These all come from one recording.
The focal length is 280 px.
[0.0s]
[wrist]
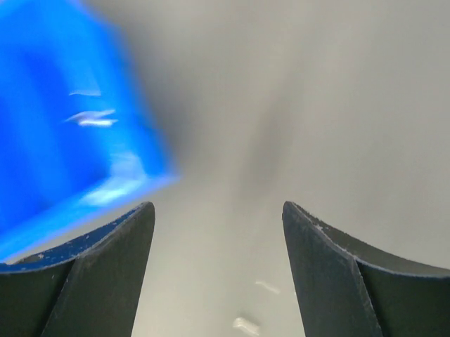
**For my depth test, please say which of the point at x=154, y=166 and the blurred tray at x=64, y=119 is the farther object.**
Farther: the blurred tray at x=64, y=119

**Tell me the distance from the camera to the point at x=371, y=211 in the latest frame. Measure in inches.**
Looks like 9.7 inches.

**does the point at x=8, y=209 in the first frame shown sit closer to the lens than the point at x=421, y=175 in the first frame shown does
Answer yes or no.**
no

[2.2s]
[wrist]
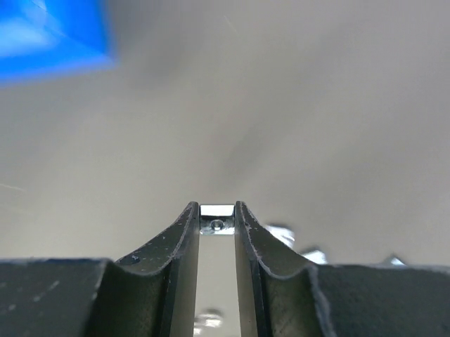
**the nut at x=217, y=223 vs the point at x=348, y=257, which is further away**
The point at x=348, y=257, by depth.

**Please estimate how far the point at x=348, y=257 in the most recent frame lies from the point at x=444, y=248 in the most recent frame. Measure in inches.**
I'd say 3.3 inches.

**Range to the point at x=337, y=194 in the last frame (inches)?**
The camera is 8.7 inches from the point at x=337, y=194 in the last frame.

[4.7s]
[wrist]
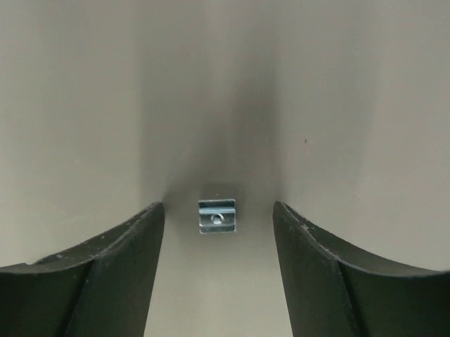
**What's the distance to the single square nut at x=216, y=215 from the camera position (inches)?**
The depth is 5.9 inches.

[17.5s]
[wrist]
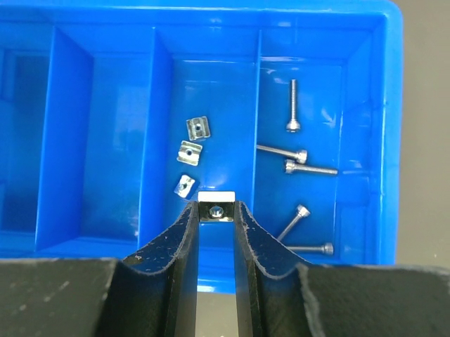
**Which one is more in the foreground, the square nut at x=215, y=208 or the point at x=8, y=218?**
The square nut at x=215, y=208 is closer.

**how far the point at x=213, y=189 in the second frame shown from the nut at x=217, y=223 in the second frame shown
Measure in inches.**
I'd say 2.9 inches.

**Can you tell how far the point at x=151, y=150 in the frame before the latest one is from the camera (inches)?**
Estimated at 5.7 inches.

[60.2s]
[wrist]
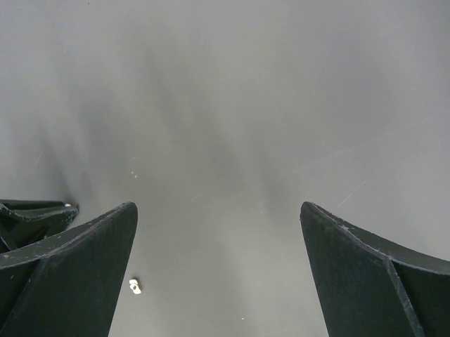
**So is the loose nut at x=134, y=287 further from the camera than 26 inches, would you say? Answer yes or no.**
no

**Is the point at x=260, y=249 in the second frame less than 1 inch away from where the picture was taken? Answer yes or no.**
no

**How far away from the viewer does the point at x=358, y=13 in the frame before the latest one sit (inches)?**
It's about 7.1 inches away.

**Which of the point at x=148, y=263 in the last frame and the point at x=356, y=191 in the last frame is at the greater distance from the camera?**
The point at x=148, y=263 in the last frame, I'd say.

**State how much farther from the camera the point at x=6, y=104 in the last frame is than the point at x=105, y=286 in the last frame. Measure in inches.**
Roughly 7.8 inches.

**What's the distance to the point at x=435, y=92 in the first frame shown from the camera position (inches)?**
Maybe 9.3 inches.

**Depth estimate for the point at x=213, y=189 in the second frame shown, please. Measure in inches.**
I'd estimate 8.6 inches.

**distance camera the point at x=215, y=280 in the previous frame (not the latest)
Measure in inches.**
Depth: 7.7 inches.

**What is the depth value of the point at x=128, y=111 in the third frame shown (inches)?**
Approximately 5.5 inches.

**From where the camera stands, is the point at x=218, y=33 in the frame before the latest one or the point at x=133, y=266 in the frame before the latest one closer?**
The point at x=133, y=266 in the frame before the latest one, it seems.

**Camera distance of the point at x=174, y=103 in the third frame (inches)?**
It's about 5.4 inches away.

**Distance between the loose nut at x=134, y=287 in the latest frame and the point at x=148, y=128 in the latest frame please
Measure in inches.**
About 6.5 inches apart.

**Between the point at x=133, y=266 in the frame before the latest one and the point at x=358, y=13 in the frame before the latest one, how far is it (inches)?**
Around 8.0 inches, point to point.

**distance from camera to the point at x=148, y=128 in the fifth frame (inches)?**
Its depth is about 10.9 inches.

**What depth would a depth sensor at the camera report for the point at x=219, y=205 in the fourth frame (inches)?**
Estimated at 5.3 inches.

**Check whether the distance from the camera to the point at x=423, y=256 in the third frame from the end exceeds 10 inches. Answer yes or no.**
no

